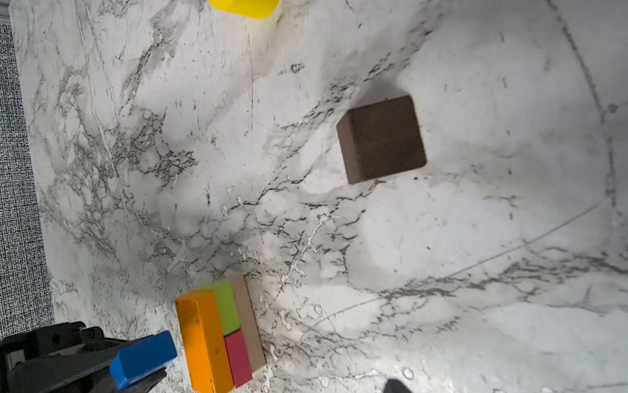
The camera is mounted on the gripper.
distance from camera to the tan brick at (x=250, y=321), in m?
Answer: 0.238 meters
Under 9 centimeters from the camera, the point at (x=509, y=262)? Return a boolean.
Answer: false
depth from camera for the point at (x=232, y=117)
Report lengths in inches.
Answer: 9.2 inches
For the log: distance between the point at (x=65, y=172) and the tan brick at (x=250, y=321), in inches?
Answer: 16.0 inches
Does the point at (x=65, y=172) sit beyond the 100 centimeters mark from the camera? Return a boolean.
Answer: false
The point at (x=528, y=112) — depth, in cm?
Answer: 14.0 centimeters
